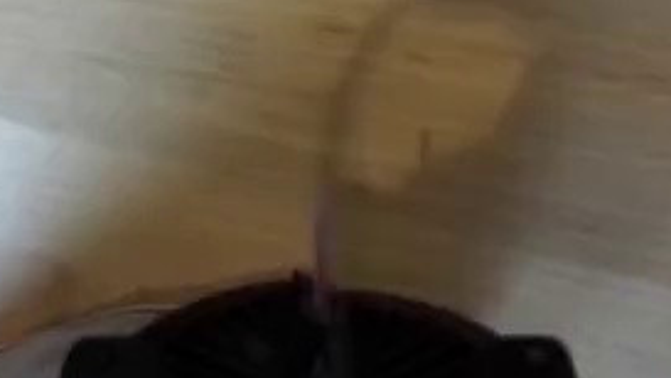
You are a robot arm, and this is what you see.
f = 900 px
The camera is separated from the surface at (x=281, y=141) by 0.31 m.
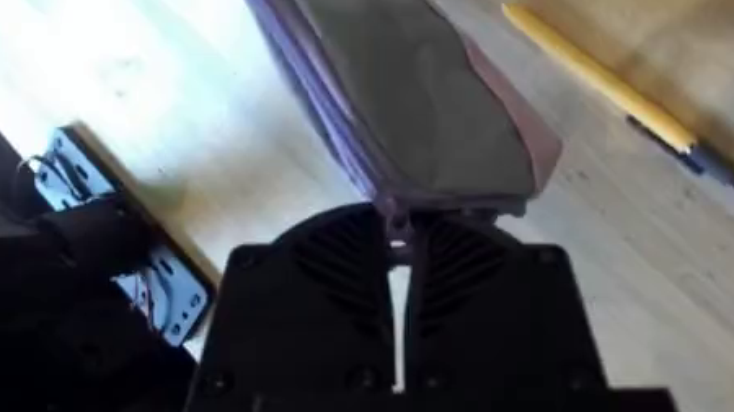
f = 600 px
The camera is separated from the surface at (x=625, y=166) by 0.30 m.
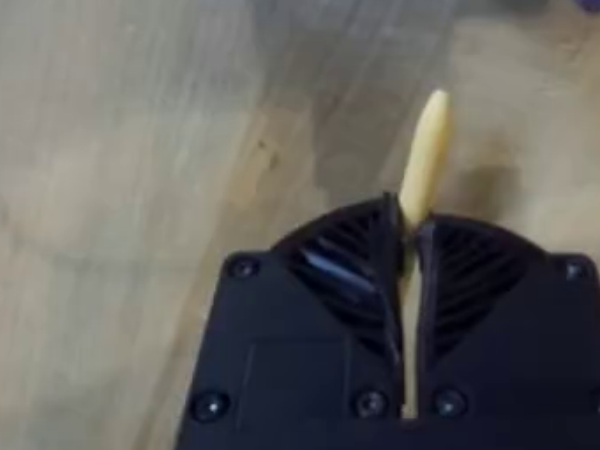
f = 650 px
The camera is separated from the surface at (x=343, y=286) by 0.16 m.
